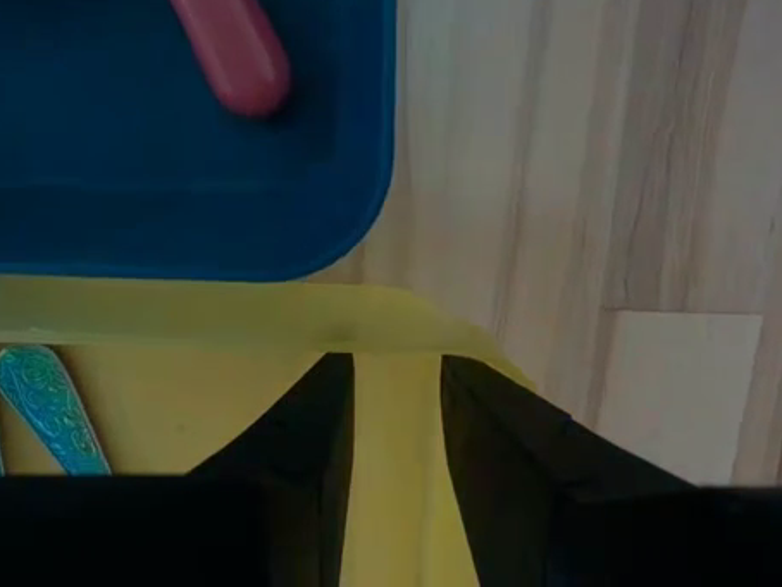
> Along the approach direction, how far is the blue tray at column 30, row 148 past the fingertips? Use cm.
about 4.8 cm
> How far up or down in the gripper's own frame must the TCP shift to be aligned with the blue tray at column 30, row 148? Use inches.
1.5 in up
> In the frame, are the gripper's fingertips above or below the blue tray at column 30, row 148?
below
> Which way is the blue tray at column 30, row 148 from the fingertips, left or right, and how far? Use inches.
3.7 in left
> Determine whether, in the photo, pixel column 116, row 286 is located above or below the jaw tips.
above
